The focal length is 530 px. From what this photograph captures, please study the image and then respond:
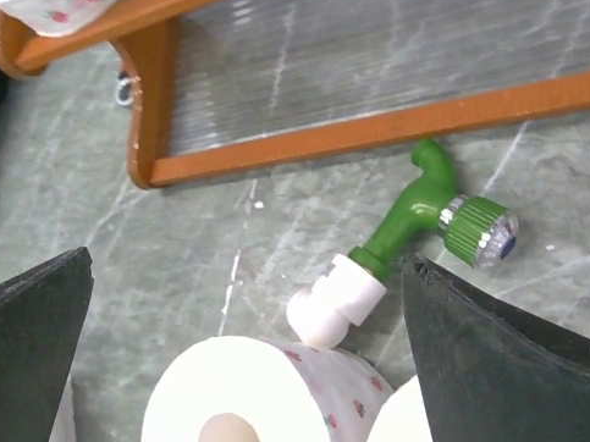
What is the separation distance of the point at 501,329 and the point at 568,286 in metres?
0.247

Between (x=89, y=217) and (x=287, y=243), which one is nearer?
(x=287, y=243)

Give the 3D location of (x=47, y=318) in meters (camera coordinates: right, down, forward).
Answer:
(-0.057, 0.022, 0.118)

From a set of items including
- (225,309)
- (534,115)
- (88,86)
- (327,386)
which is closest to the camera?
(327,386)

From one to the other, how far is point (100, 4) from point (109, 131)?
0.229 metres

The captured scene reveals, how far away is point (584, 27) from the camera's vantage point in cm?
33.3

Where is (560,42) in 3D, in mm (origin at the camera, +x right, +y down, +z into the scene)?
(166, -113, 337)

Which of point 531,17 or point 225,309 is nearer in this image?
point 531,17

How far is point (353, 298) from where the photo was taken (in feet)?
1.042

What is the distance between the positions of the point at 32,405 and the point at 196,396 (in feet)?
0.531

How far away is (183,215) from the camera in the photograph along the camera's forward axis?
446 mm

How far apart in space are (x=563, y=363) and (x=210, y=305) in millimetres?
357

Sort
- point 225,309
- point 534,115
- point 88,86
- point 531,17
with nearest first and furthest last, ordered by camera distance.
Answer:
1. point 534,115
2. point 531,17
3. point 225,309
4. point 88,86

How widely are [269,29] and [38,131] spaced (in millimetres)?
297

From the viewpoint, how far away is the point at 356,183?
0.381 m

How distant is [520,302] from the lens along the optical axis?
1.041 feet

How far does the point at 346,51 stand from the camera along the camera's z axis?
16.05 inches

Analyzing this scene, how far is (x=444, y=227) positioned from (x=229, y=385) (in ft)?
0.502

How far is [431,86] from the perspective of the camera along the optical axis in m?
0.368

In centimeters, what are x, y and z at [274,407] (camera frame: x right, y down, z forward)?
(-1.0, 8.5, 24.6)

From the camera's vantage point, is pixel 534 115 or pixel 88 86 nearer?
pixel 534 115

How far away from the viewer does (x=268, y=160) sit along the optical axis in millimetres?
391

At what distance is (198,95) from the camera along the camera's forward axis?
0.463m
